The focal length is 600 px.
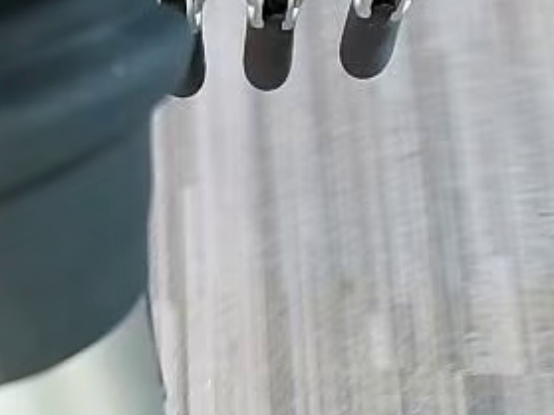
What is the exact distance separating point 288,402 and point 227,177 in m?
0.219

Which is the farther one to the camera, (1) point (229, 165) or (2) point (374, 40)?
(1) point (229, 165)

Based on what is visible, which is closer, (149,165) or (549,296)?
(149,165)

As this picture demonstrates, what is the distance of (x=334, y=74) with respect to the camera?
0.585 meters

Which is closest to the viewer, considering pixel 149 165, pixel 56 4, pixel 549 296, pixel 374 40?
pixel 56 4

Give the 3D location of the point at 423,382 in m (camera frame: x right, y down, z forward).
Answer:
(0.125, 0.149, 0.561)

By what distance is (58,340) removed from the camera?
0.079m

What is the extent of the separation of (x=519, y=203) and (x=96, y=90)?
0.529 metres

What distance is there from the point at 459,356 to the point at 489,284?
0.066 metres

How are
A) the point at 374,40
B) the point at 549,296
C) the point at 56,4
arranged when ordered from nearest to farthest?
the point at 56,4 < the point at 374,40 < the point at 549,296

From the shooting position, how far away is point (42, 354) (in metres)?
0.079

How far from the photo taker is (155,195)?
2.099ft

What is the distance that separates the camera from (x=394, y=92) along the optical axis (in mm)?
569

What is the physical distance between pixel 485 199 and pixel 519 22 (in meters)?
0.161

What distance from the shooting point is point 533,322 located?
54.0 centimetres

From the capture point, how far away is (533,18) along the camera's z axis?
54.1 centimetres

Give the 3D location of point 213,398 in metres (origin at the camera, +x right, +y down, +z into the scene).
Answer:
(-0.064, 0.184, 0.615)

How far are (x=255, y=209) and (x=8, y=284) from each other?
53.1 centimetres

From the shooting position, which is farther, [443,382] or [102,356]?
[443,382]

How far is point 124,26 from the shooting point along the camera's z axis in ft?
0.208

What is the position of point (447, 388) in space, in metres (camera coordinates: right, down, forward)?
(0.144, 0.152, 0.556)

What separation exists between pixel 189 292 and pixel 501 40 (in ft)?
1.255

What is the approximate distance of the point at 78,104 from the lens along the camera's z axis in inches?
2.56
